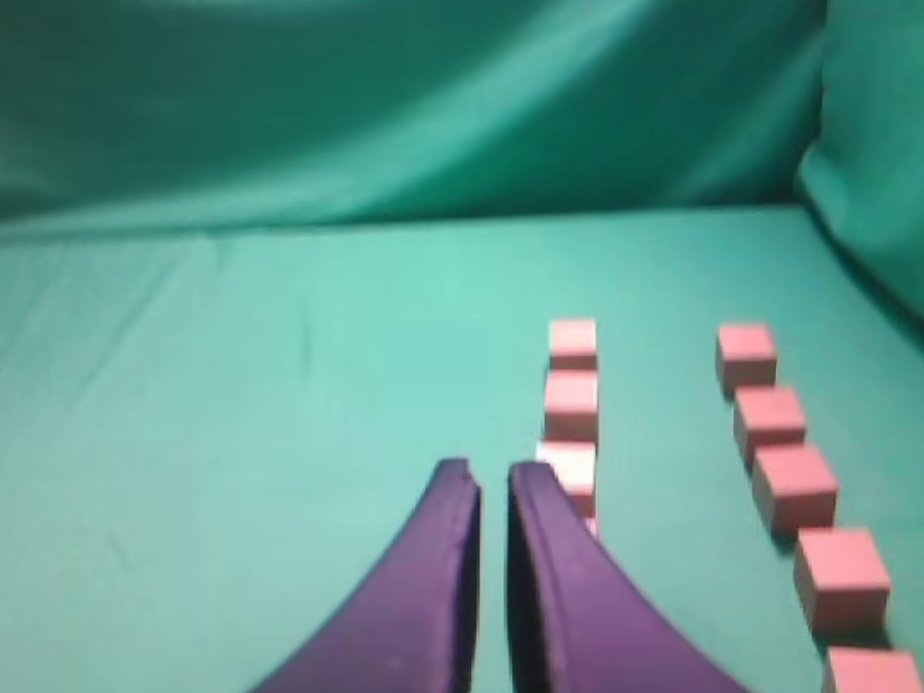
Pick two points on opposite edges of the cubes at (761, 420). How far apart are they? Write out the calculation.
Actual size ≈ 3.5 cm
Edge pixels: (735, 431), (802, 406)
Size in pixels = √((802 - 735)² + (431 - 406)²) = 72 px
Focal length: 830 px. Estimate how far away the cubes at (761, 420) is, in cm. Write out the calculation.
Depth = focal length · actual size / size in pixels = 830 · 3.5 / 72 = 40.3 cm
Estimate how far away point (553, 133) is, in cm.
66.4
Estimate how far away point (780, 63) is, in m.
0.632
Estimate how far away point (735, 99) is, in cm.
64.6
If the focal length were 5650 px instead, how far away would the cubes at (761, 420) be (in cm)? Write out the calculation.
Depth = focal length · actual size / size in pixels = 5650 · 3.5 / 72 = 274.7 cm
